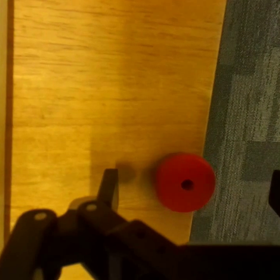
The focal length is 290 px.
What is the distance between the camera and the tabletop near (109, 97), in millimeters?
161 millimeters from the camera.

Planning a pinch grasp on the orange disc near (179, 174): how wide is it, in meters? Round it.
My estimate is 0.04 meters.

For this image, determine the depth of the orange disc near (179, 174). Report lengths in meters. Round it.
0.17 meters, roughly.

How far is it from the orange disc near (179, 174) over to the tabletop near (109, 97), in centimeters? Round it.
~6 centimeters

